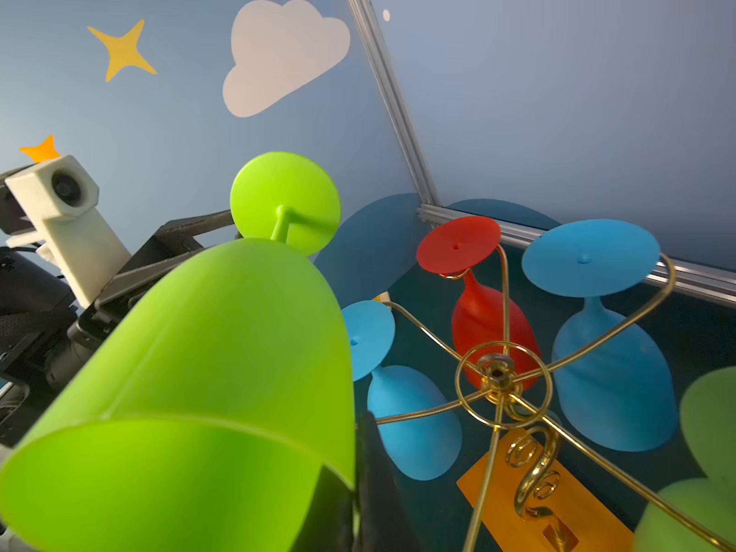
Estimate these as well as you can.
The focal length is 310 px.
Q: How far does the point at column 548, row 114 lie from the point of view of this shot?
A: 502 mm
Q: How far is the point at column 235, row 101 from me, looking through this camera?
A: 584 mm
Q: So how far away from us is the point at column 564, row 125 in this picture?
A: 496 mm
